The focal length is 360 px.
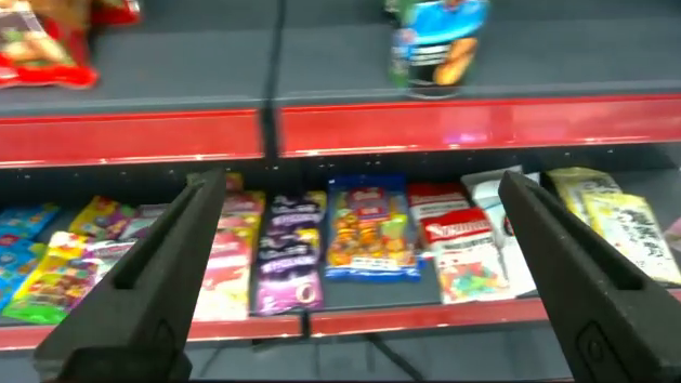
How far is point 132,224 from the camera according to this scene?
0.686 m

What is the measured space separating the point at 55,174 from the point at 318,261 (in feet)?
1.879

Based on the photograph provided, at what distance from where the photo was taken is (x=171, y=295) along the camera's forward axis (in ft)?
0.278

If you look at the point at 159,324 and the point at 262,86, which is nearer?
the point at 159,324

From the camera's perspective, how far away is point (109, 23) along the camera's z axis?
0.393 metres

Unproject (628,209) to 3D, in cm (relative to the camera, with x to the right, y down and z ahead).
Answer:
(57.4, 3.6, 71.0)

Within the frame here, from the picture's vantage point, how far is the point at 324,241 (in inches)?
25.84

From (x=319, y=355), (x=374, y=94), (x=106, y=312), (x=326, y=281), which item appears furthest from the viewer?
(x=319, y=355)

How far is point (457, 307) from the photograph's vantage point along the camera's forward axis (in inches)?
23.56

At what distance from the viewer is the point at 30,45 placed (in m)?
0.289

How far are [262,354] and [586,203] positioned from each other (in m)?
0.811

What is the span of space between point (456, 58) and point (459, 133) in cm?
5.9

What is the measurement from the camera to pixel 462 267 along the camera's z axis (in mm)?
617

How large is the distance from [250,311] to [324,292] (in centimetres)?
12.5

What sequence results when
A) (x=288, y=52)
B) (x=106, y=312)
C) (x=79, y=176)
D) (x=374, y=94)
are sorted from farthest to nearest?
(x=79, y=176) → (x=288, y=52) → (x=374, y=94) → (x=106, y=312)

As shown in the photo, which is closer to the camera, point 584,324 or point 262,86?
point 584,324

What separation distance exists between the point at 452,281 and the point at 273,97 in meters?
0.466

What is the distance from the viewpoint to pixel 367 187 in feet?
2.354

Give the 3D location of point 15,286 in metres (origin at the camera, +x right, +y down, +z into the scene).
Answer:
(-0.553, 0.161, 0.600)

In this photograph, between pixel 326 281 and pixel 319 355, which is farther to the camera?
pixel 319 355

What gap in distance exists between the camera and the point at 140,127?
28.1 centimetres

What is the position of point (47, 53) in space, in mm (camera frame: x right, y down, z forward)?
(-241, -113, 293)

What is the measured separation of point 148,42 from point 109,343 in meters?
0.375
